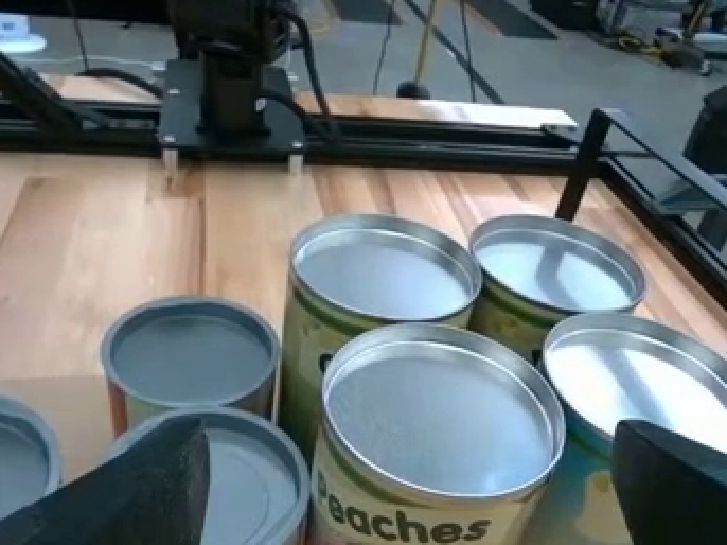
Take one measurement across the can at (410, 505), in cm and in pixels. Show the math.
Real size ≈ 5.8 cm
Opposite edges: (311, 492), (524, 520)
Size in the image = √((524 − 311)² + (520 − 492)²) = 215 px
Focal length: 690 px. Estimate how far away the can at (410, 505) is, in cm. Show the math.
Depth = focal length × real size ÷ size in the image = 690 × 5.8 ÷ 215 = 18.6 cm
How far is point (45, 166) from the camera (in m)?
0.553
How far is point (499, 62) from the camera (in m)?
3.591
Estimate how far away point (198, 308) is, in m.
0.277
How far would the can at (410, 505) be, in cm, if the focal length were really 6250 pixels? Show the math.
Depth = focal length × real size ÷ size in the image = 6250 × 5.8 ÷ 215 = 168.6 cm
